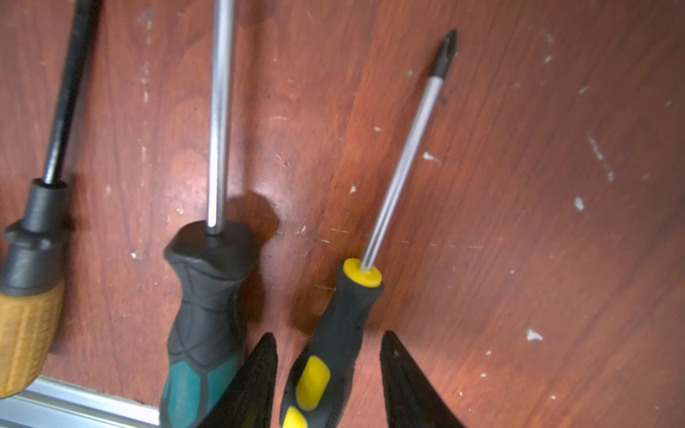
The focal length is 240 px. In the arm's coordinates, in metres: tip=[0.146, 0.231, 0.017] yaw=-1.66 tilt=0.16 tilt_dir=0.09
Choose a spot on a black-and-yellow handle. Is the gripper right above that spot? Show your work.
Black-and-yellow handle: at (356, 296)
Where the gripper would land: (334, 348)
Error right in the image ≈ 0.007 m
Error up in the image ≈ 0.025 m
Image right, in the arm's axes = (cos(yaw), sin(yaw)) = (cos(-1.66), sin(-1.66)) = (-0.089, -0.996)
Image up, in the arm's axes = (-sin(yaw), cos(yaw)) = (0.996, -0.089)
Move = error right × image right + error up × image up = 0.007 × (-0.089, -0.996) + 0.025 × (0.996, -0.089) = (0.024, -0.009) m
New position = tip + move = (0.146, 0.231) + (0.024, -0.009) = (0.170, 0.222) m
Length of the move = √(0.024² + (-0.009)²) = 0.026 m
Lined up (within 0.02 m)? 0.026 ≥ 0.02, so no
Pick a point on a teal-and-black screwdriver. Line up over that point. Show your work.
Teal-and-black screwdriver: at (207, 296)
Where the gripper would land: (334, 348)
Error right in the image ≈ -0.040 m
Error up in the image ≈ 0.031 m
Image right, in the arm's axes = (cos(yaw), sin(yaw)) = (cos(-1.66), sin(-1.66)) = (-0.089, -0.996)
Image up, in the arm's axes = (-sin(yaw), cos(yaw)) = (0.996, -0.089)
Move = error right × image right + error up × image up = -0.040 × (-0.089, -0.996) + 0.031 × (0.996, -0.089) = (0.034, 0.037) m
New position = tip + move = (0.146, 0.231) + (0.034, 0.037) = (0.180, 0.268) m
Length of the move = √(0.034² + 0.037²) = 0.050 m
Lined up to begin with (within 0.02 m)? 0.050 ≥ 0.02, so no
